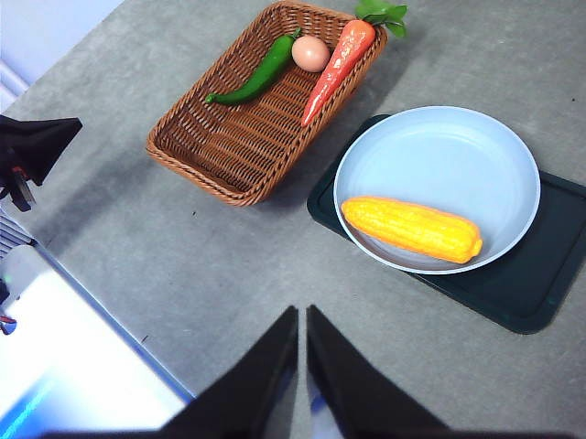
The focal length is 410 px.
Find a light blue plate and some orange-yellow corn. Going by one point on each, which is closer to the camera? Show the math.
Light blue plate: pixel (458, 155), depth: about 45.5 cm
Orange-yellow corn: pixel (412, 230), depth: about 38.4 cm
Depths: 38.4 < 45.5
Closer to the camera: orange-yellow corn
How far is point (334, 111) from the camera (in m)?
0.474
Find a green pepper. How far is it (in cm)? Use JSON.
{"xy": [256, 78], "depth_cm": 55.6}
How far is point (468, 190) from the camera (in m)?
0.434
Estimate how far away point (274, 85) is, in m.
0.576
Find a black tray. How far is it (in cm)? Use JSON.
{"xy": [541, 284], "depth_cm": 37.5}
